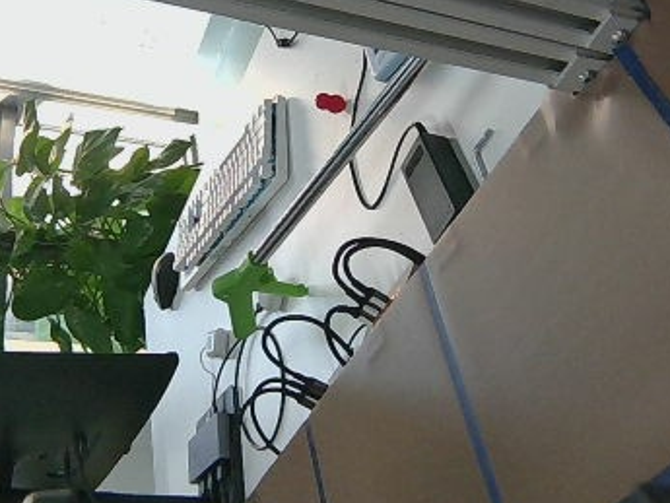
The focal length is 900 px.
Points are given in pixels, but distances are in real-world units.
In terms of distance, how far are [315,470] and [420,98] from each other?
365 millimetres

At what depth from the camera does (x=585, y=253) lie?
53.7 cm

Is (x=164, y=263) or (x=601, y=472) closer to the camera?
(x=601, y=472)

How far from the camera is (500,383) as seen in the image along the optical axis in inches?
23.62

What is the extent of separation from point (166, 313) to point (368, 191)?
803 millimetres

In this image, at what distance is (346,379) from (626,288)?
1.126 feet

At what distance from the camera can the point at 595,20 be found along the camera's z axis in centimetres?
50.7

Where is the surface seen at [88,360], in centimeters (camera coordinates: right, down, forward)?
(-27.7, 12.2, 101.3)

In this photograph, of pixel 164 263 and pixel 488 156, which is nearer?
pixel 488 156

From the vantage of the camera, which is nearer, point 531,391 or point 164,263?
point 531,391

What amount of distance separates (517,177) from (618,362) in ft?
0.484

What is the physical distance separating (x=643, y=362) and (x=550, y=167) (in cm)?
14.0

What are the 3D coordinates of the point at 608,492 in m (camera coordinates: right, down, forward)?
(0.146, 0.129, 0.506)

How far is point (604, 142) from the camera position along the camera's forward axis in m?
0.529

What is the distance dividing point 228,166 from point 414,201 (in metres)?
0.550

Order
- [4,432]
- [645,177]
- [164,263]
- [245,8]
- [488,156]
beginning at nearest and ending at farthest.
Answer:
[245,8] < [645,177] < [488,156] < [4,432] < [164,263]

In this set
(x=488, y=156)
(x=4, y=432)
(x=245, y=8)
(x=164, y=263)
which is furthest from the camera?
(x=164, y=263)

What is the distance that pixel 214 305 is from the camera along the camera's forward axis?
4.606ft

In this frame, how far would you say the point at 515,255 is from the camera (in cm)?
59.6

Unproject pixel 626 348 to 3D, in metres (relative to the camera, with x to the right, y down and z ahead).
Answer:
(0.156, 0.052, 0.503)

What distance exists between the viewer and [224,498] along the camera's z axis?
1216 mm

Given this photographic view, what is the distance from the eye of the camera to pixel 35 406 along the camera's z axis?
1.071 meters

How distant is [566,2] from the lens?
0.485 m
